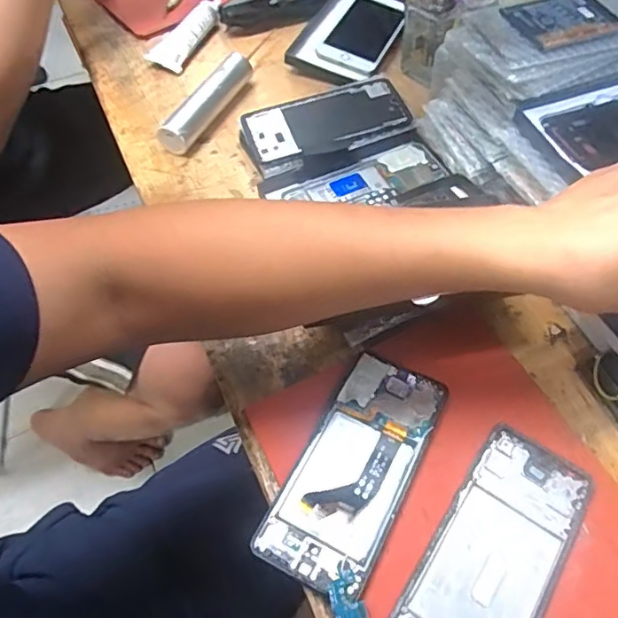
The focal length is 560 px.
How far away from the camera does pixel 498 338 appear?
44.1 cm

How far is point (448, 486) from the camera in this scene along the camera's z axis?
37.3 centimetres

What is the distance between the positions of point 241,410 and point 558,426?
23.4cm

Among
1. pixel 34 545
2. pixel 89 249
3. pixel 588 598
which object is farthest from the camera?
pixel 34 545

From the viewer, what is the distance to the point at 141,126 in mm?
601

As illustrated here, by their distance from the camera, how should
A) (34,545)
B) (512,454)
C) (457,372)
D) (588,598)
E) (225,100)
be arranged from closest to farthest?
(588,598), (512,454), (457,372), (34,545), (225,100)

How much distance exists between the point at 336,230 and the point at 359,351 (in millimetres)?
145

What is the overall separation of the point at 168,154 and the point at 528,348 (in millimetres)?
394

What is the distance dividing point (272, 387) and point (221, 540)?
158 millimetres

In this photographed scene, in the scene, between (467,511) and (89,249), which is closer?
(89,249)

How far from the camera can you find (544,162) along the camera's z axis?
0.411 m

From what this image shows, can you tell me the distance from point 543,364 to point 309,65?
1.416 feet

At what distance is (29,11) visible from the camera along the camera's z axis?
54.4cm

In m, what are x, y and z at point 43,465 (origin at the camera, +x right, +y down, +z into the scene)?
(-0.499, 0.295, 1.122)

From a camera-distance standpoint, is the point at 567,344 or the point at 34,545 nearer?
the point at 567,344

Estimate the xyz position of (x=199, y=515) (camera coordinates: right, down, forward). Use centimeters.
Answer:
(-9.5, 18.4, 51.6)

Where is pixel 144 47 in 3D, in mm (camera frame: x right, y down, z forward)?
(-195, -313, 670)

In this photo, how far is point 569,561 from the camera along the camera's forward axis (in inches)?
13.61

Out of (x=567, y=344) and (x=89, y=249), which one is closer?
(x=89, y=249)

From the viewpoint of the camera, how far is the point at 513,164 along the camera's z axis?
0.446m

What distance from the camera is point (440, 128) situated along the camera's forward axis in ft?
1.651

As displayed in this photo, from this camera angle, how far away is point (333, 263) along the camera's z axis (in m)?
0.314

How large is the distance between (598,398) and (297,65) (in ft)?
1.572
